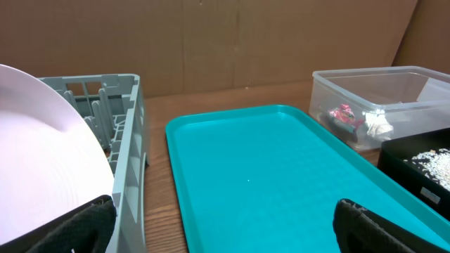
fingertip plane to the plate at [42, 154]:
9.0cm.
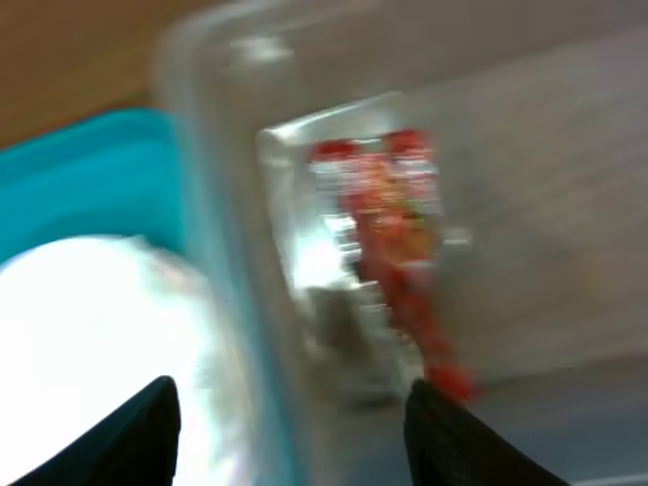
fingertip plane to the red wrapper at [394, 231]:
11.5cm.
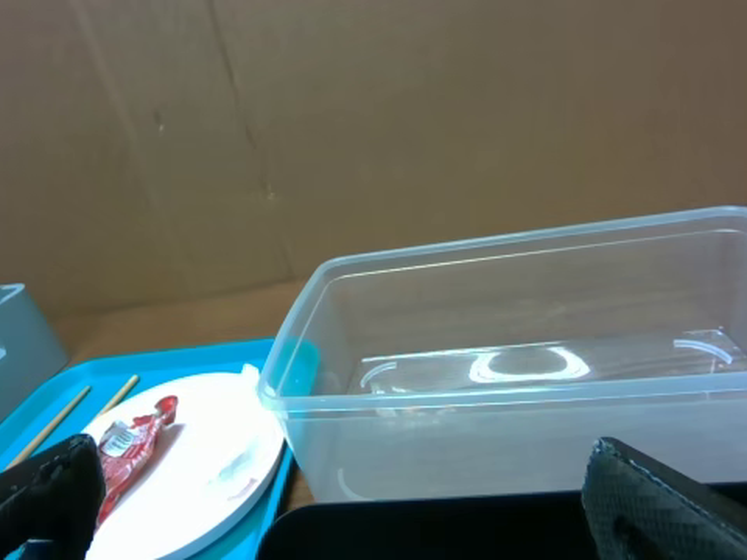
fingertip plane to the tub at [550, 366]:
25.1cm.
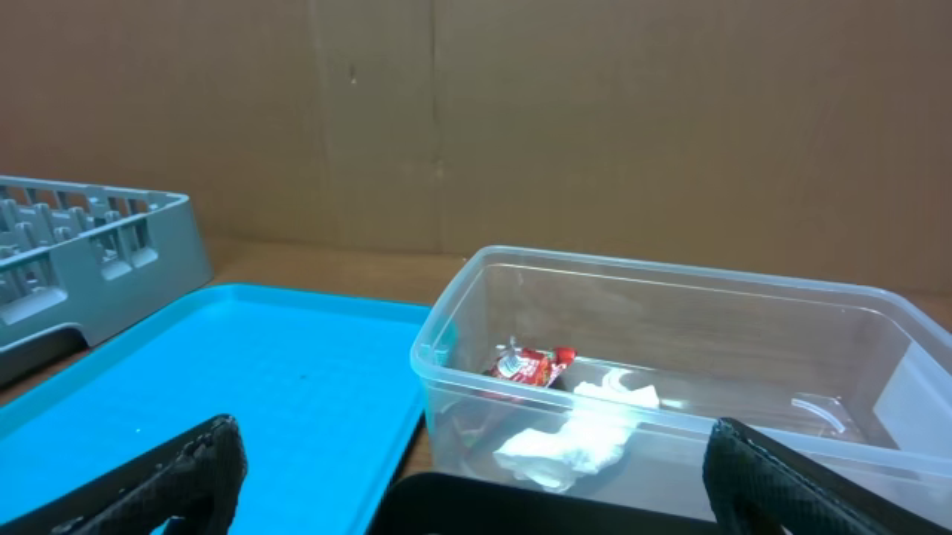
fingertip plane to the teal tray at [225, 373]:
26.1cm.
